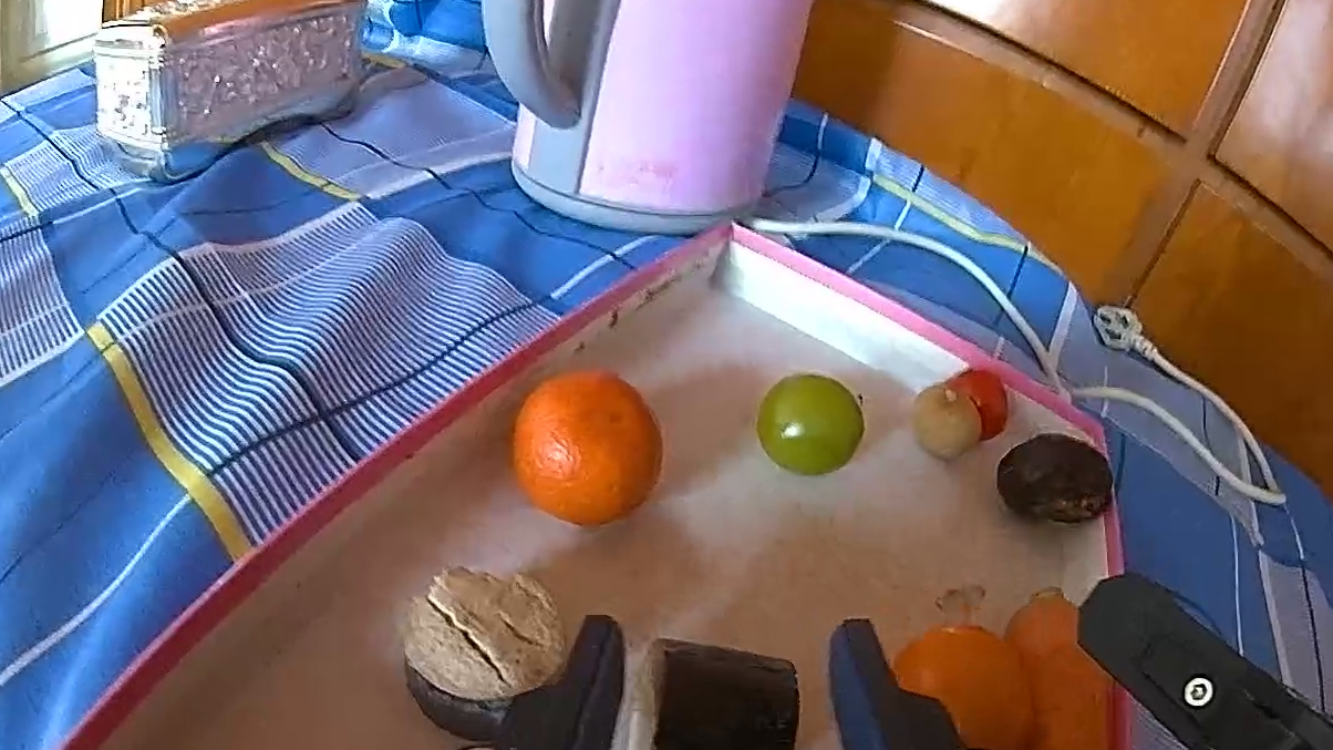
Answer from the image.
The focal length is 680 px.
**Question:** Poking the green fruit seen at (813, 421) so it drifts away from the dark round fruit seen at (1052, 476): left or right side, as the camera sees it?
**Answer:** right

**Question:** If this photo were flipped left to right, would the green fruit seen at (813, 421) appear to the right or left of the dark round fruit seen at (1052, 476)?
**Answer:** right

